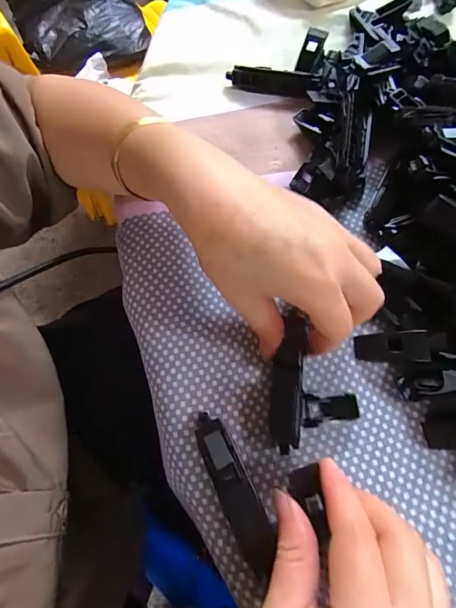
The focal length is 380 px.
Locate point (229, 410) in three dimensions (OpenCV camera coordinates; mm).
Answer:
(1, 61, 234)

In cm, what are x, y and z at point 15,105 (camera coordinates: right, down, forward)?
(-14.7, -13.8, 24.3)

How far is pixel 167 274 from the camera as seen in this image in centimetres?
25.5

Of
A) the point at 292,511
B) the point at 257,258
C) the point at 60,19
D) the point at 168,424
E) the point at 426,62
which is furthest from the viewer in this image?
the point at 60,19

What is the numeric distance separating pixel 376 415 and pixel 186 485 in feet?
0.386

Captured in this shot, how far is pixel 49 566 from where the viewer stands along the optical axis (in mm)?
245

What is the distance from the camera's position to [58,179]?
27.7 centimetres

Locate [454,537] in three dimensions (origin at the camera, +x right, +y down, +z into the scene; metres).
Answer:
(0.120, 0.122, 0.220)

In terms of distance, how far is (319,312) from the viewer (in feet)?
0.627

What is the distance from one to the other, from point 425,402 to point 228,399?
11.9cm

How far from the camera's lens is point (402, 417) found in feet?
0.778

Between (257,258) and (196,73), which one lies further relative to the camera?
(196,73)

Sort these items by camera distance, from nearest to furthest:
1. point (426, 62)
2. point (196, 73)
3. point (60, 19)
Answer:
1. point (426, 62)
2. point (196, 73)
3. point (60, 19)

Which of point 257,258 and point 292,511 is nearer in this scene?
point 257,258

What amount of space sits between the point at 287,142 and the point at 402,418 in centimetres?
20.9

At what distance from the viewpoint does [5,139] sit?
0.230 metres

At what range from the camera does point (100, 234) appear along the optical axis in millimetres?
1213

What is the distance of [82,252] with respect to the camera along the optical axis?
28.5 centimetres

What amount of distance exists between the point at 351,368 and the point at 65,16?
3.453 feet

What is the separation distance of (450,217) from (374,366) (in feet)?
0.332

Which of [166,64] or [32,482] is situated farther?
[166,64]

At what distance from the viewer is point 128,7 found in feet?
2.855

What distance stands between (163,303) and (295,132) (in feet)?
0.563
